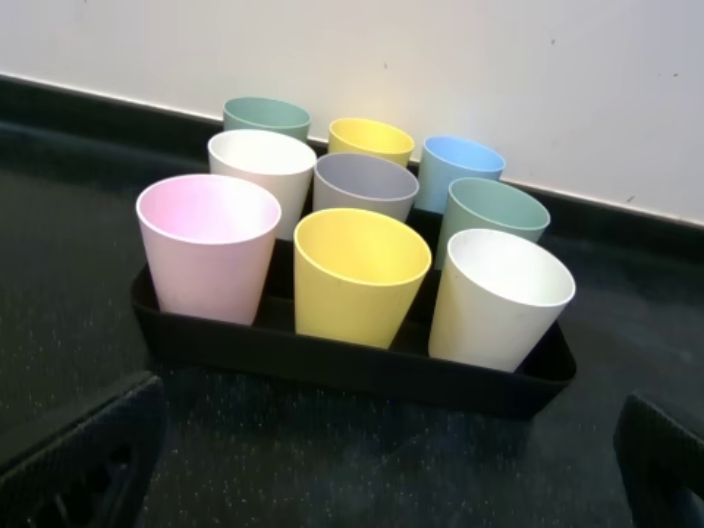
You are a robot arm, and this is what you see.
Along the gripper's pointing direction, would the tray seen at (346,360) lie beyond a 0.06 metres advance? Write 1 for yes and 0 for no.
1
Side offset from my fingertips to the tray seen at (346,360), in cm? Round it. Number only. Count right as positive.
-2
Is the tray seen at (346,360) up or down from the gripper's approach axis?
down
